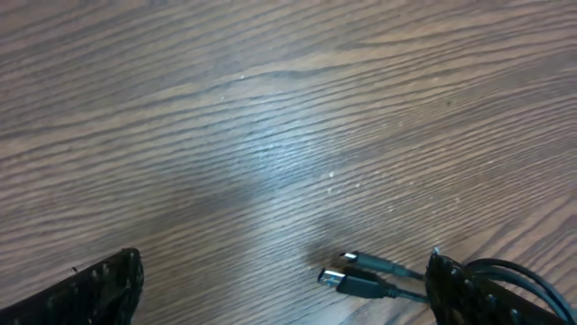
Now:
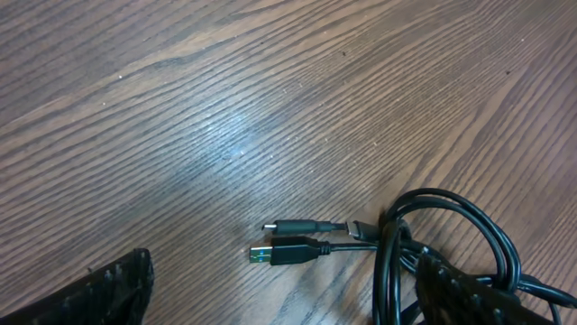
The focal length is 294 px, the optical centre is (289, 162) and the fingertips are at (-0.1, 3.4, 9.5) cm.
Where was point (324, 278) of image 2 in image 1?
[377, 318]
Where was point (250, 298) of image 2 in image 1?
[305, 315]
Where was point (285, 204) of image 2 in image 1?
[358, 235]
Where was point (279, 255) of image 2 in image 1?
[349, 284]
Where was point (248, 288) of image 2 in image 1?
[306, 305]
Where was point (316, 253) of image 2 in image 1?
[384, 293]
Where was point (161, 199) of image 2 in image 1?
[249, 198]
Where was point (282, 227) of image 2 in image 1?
[361, 260]
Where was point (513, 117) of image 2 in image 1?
out of view
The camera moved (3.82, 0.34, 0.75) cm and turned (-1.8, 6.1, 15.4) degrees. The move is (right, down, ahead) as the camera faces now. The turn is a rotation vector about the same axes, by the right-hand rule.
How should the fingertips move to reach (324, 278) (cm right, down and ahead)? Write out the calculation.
Match in image 1: (377, 318)
Lens distortion: small
With the camera's turn undone = (377, 318) rotated by (1.8, -6.1, -15.4) degrees = (378, 278)
Parallax in x = 378 - 324 = 54 px
Pixels from centre = 378 - 289 = 89 px
Depth = (focal length * move right - pixels from centre * move ahead) / parallax = (294 * 3.82 - 89 * 0.75) / 54 = (1123.08 - 66.75) / 54 = 1056.33 / 54 = 19.6 cm
Right of the camera = (x - centre x) * depth / focal length = (324 - 289) * 19.6 / 294 = 2.3 cm
Down from the camera = (y - centre y) * depth / focal length = (278 - 162) * 19.6 / 294 = 7.7 cm
From the fingertips = (right, down, depth) - fingertips = (2.3, 7.7, 19.6) - (-0.1, 3.4, 9.5) = (2.4, 4.3, 10.1) cm
Between the fingers? no
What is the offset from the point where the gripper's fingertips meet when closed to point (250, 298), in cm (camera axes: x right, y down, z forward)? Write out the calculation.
Match in image 1: (305, 315)
Lens distortion: small
With the camera's turn undone = (305, 315) rotated by (1.8, -6.1, -15.4) degrees = (312, 297)
Parallax in x = 312 - 250 = 62 px
Pixels from centre = 312 - 289 = 23 px
Depth = (focal length * move right - pixels from centre * move ahead) / parallax = (294 * 3.82 - 23 * 0.75) / 62 = (1123.08 - 17.25) / 62 = 1105.83 / 62 = 17.8 cm
Right of the camera = (x - centre x) * depth / focal length = (250 - 289) * 17.8 / 294 = -2.4 cm
Down from the camera = (y - centre y) * depth / focal length = (298 - 162) * 17.8 / 294 = 8.2 cm
From the fingertips = (right, down, depth) - fingertips = (-2.4, 8.2, 17.8) - (-0.1, 3.4, 9.5) = (-2.3, 4.8, 8.3) cm
Between the fingers? no
